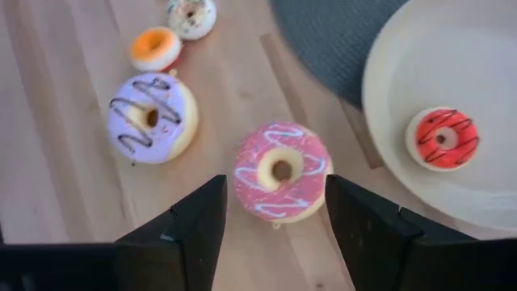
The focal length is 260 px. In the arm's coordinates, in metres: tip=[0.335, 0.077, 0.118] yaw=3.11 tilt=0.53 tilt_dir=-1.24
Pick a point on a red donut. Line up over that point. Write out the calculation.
Red donut: pixel (442, 138)
Where the gripper would land: (297, 185)
Error right in the image ≈ 0.110 m
Error up in the image ≈ 0.036 m
Image right, in the arm's axes = (cos(yaw), sin(yaw)) = (cos(3.11), sin(3.11)) = (-1.000, 0.032)
Image up, in the arm's axes = (-sin(yaw), cos(yaw)) = (-0.032, -1.000)
Move = error right · image right + error up · image up = 0.110 · (-1.000, 0.032) + 0.036 · (-0.032, -1.000) = (-0.111, -0.032) m
Target = tip + move = (0.335, 0.077) + (-0.111, -0.032) = (0.224, 0.045) m
Length of the move = √((-0.111)² + (-0.032)²) = 0.116 m
Lined up to begin with (within 0.02 m)? 0.116 ≥ 0.02, so no
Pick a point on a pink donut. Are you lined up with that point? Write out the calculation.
Pink donut: pixel (281, 171)
Where the gripper would land: (297, 185)
Error right in the image ≈ -0.014 m
Error up in the image ≈ 0.012 m
Image right, in the arm's axes = (cos(yaw), sin(yaw)) = (cos(3.11), sin(3.11)) = (-1.000, 0.032)
Image up, in the arm's axes = (-sin(yaw), cos(yaw)) = (-0.032, -1.000)
Move = error right · image right + error up · image up = -0.014 · (-1.000, 0.032) + 0.012 · (-0.032, -1.000) = (0.014, -0.012) m
Target = tip + move = (0.335, 0.077) + (0.014, -0.012) = (0.349, 0.065) m
Length of the move = √(0.014² + (-0.012)²) = 0.018 m
Lined up (within 0.02 m)? 0.018 < 0.02, so yes
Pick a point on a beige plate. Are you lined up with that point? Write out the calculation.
Beige plate: pixel (388, 81)
Where the gripper would land: (297, 185)
Error right in the image ≈ 0.075 m
Error up in the image ≈ 0.086 m
Image right, in the arm's axes = (cos(yaw), sin(yaw)) = (cos(3.11), sin(3.11)) = (-1.000, 0.032)
Image up, in the arm's axes = (-sin(yaw), cos(yaw)) = (-0.032, -1.000)
Move = error right · image right + error up · image up = 0.075 · (-1.000, 0.032) + 0.086 · (-0.032, -1.000) = (-0.078, -0.084) m
Target = tip + move = (0.335, 0.077) + (-0.078, -0.084) = (0.257, -0.007) m
Length of the move = √((-0.078)² + (-0.084)²) = 0.115 m
Lined up (within 0.02 m)? 0.115 ≥ 0.02, so no
